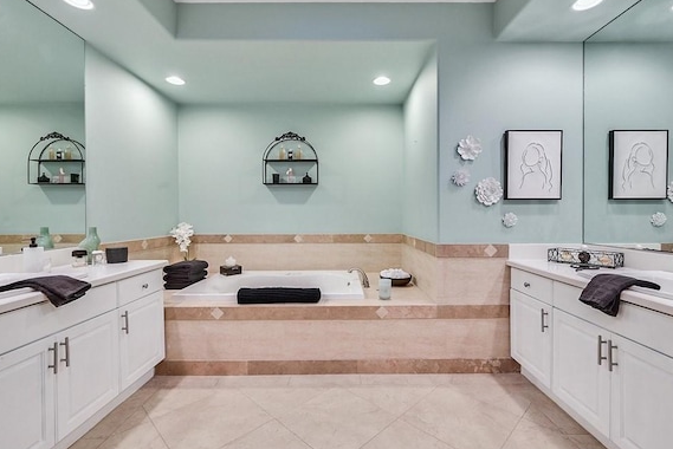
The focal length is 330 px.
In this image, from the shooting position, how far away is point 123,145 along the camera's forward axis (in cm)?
279

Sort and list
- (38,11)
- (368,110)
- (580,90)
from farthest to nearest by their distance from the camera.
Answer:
1. (368,110)
2. (580,90)
3. (38,11)

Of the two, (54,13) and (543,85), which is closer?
(54,13)

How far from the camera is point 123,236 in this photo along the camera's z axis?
2.80m

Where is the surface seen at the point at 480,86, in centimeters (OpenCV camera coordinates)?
(110, -105, 246)

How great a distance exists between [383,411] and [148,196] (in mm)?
2762

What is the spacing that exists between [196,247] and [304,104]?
200 cm

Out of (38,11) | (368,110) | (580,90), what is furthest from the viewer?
(368,110)

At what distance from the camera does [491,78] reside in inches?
96.6

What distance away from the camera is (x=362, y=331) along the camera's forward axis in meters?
2.49

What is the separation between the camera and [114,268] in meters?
2.16

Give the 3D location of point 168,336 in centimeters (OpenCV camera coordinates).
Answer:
(-127, 85, 251)

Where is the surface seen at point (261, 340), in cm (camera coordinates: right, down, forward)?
(-56, 88, 250)

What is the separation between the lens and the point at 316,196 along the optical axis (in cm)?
367

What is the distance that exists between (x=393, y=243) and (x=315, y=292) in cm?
141

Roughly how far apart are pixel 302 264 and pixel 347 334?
51.5 inches

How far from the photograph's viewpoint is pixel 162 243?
3342 millimetres

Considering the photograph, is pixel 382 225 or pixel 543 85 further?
pixel 382 225

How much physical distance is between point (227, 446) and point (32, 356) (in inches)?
40.0

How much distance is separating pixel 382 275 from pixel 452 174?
112cm

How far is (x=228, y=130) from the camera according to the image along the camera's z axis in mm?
3666

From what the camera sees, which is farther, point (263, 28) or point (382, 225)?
point (382, 225)

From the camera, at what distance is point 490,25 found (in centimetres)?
244
